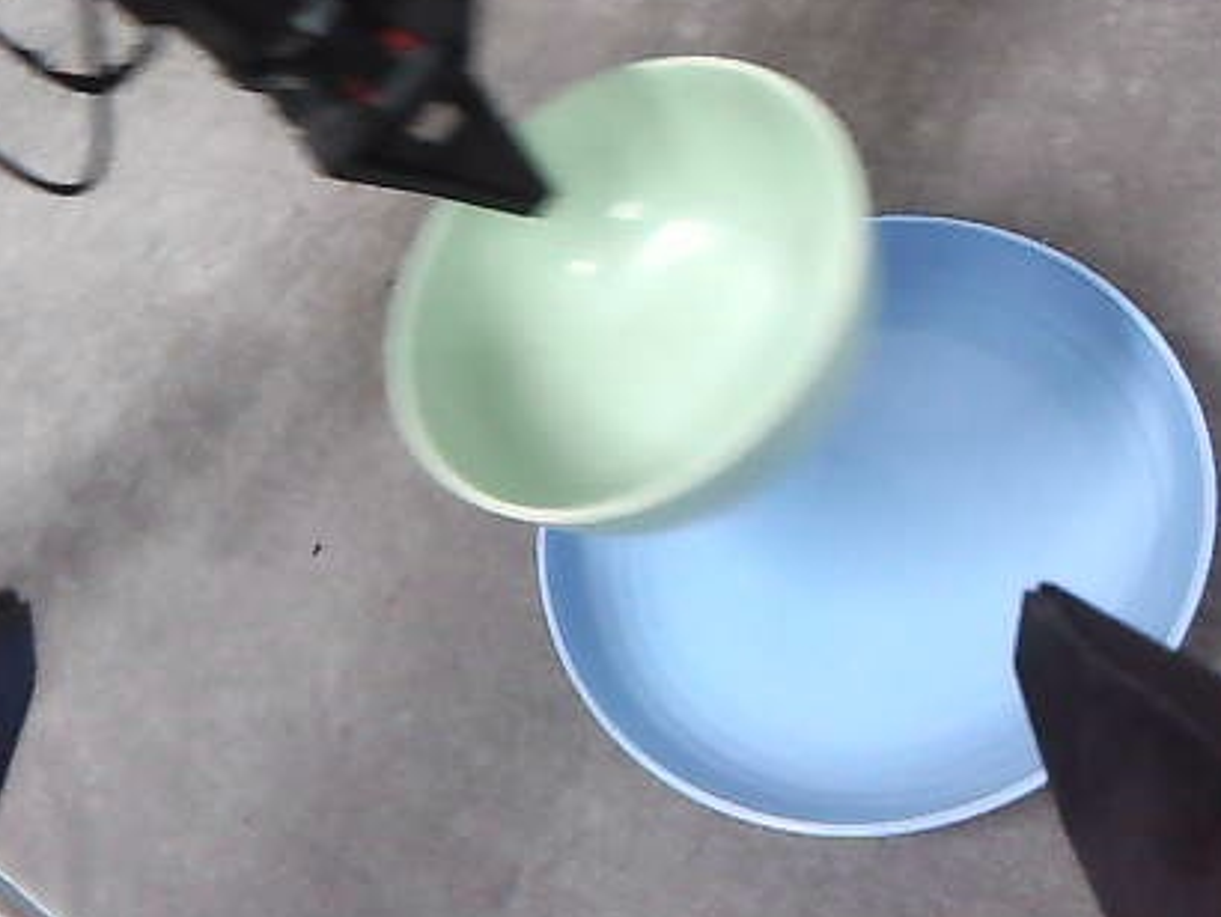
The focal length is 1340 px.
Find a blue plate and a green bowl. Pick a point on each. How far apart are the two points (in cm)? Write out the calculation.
Blue plate: pixel (921, 582), depth ~ 39.5 cm
Green bowl: pixel (638, 287), depth ~ 41.6 cm
Gap across the image ~ 11.9 cm
Depth gap = 41.6 - 39.5 = 2.1 cm
Distance = sqrt(gap across the image**2 + depth gap**2) = sqrt(11.9**2 + 2.1**2) = 12.1 cm
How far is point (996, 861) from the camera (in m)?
0.353
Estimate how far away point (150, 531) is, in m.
0.543
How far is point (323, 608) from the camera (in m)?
0.485
